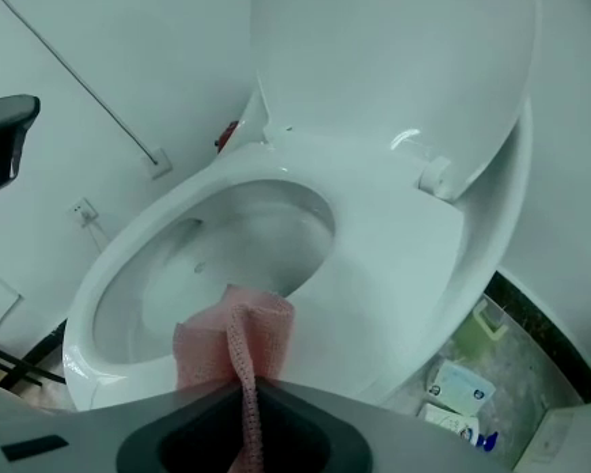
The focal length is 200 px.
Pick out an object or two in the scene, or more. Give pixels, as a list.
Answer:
- hinge [436, 173]
- packets [461, 393]

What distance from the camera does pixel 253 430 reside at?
0.232 feet

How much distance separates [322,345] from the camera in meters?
0.112

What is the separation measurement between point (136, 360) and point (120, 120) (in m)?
0.768

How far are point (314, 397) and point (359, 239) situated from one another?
11.9 centimetres

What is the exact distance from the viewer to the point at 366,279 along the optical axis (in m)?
0.139

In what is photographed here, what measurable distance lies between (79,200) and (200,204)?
2.168 ft

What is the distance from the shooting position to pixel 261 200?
352mm

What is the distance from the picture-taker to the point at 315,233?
1.081 ft

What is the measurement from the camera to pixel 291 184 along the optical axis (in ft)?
0.898

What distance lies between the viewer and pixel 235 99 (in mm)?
761

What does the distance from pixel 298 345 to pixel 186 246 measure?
0.308 metres

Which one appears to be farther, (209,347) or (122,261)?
(122,261)

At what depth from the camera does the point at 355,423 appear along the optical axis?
0.176 feet

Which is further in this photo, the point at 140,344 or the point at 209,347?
the point at 140,344

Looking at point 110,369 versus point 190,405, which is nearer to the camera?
point 190,405

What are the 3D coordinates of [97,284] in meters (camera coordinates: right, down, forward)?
(-0.250, 0.051, 0.181)

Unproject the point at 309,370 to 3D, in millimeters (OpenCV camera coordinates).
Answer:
(11, 75, 102)
